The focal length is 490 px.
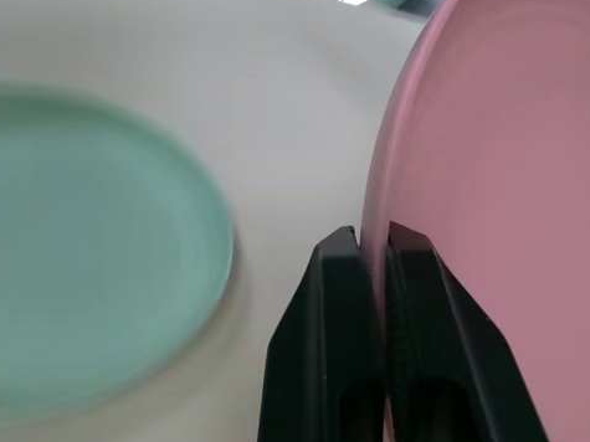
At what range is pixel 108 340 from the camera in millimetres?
215

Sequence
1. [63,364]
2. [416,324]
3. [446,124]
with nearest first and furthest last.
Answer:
[416,324], [446,124], [63,364]

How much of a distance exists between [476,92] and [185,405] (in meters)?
0.171

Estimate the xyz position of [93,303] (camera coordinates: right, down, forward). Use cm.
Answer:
(-8.9, 3.7, 22.4)

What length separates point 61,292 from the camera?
22.3cm

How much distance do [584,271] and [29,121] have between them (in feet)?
0.891

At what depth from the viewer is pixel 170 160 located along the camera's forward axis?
287mm

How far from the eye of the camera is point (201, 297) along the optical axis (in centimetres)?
23.9

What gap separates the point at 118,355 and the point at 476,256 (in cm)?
15.5

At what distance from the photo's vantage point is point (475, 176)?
12.7 cm

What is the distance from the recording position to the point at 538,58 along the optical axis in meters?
0.137

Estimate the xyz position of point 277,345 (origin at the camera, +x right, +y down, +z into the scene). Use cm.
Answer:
(-0.2, 1.7, 7.0)

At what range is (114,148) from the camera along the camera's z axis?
28.4 centimetres

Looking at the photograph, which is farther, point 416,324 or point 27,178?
point 27,178

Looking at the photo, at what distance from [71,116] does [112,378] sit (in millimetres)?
153

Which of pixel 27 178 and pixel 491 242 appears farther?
pixel 27 178

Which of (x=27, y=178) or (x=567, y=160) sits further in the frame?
(x=27, y=178)

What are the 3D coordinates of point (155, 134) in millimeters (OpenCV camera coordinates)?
(-82, -51, 293)

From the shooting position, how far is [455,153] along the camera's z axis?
12.3cm

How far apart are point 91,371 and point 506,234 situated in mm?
166

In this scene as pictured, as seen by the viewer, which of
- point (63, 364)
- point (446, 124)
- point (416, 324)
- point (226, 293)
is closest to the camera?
point (416, 324)

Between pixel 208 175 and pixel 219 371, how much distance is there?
10.9 centimetres

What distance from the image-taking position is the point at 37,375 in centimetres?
19.6
